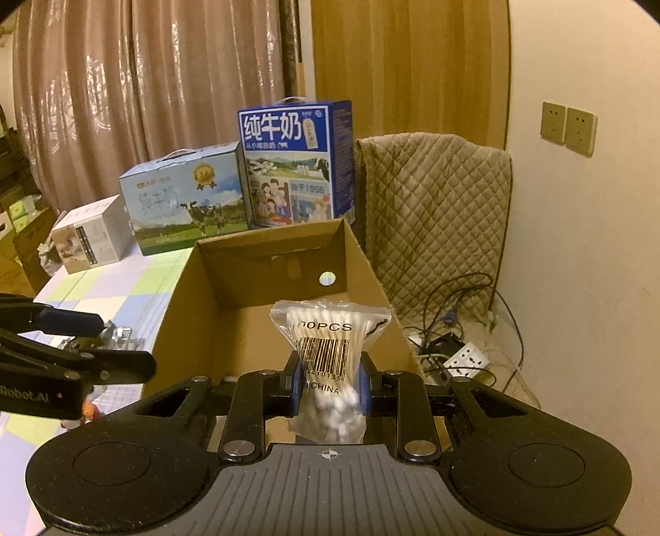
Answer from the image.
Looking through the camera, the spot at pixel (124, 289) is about 21.2in away.
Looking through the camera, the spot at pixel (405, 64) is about 21.6in away.
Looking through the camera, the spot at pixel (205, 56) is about 43.0in away.
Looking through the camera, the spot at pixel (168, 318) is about 11.0in away.
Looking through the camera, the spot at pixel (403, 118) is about 24.6in away.
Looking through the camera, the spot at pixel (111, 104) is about 43.7in away.
